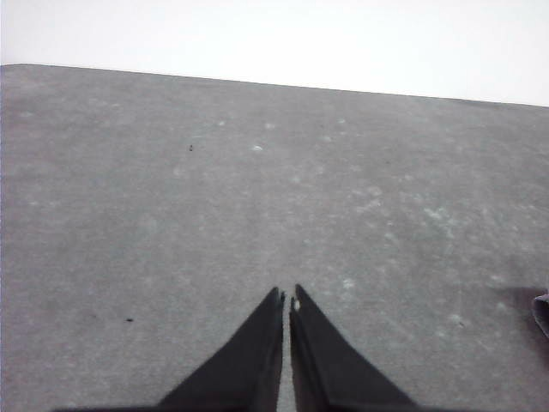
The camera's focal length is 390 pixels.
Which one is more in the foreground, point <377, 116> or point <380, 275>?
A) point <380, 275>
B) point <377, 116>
A)

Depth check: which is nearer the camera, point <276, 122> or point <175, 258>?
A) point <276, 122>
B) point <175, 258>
B)

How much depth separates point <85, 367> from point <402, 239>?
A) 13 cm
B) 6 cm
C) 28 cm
A)

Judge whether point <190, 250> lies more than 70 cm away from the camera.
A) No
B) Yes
A)

